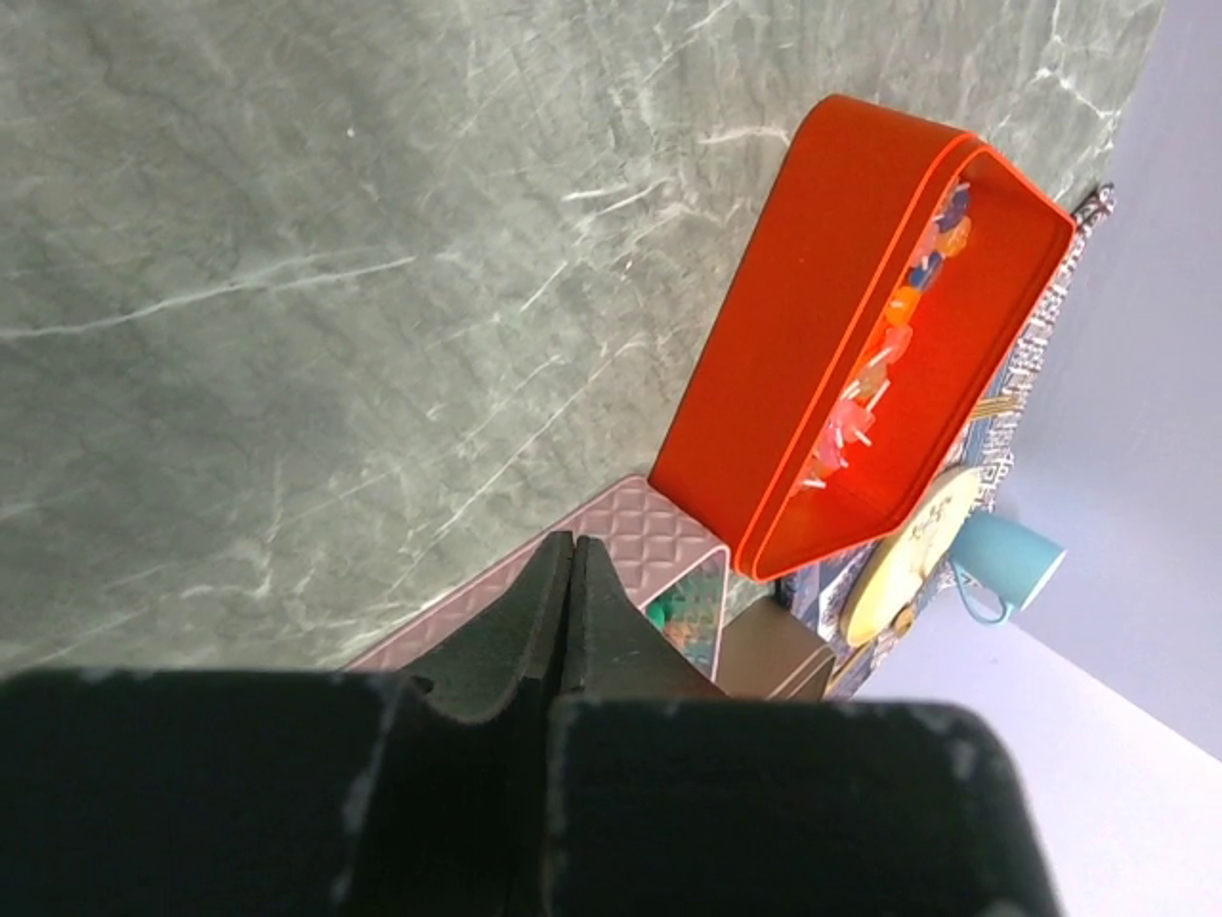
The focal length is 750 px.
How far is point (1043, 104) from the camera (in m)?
0.403
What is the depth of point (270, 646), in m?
0.224
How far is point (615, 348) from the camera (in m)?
0.262
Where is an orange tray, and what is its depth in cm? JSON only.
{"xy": [867, 170], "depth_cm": 25.2}
